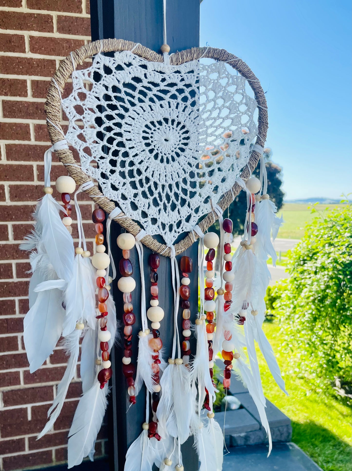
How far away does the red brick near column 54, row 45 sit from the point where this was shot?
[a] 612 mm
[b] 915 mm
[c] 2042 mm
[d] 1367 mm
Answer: d
